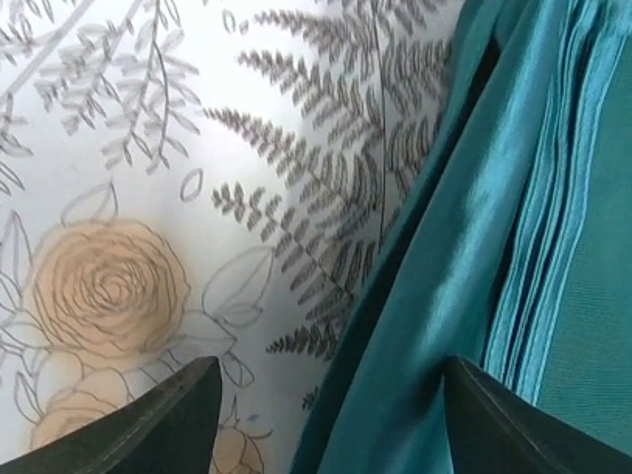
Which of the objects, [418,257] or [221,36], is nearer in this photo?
[418,257]

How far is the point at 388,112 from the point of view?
0.600ft

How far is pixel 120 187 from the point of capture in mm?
165

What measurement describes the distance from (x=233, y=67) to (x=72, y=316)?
0.080 m

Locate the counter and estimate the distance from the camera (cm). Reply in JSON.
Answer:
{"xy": [25, 100], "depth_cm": 16.0}

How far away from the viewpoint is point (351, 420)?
141 mm

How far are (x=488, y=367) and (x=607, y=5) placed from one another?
0.113 meters

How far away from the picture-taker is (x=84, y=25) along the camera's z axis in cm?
16.5

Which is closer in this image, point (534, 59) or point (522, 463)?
point (522, 463)

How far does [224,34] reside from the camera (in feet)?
0.568

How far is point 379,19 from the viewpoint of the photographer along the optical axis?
0.184 meters

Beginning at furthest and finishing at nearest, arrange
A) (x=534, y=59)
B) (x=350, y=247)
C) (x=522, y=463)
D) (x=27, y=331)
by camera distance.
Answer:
(x=350, y=247) > (x=27, y=331) > (x=534, y=59) > (x=522, y=463)

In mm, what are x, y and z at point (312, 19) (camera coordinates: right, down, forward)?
(-1, -61, 179)

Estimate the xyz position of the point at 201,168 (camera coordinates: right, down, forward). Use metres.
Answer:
(-0.031, -0.018, 0.170)

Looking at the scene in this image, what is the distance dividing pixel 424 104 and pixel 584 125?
0.159 ft

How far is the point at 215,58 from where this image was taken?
0.172 meters

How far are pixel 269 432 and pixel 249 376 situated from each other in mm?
17

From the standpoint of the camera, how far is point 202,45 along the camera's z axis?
0.172 metres
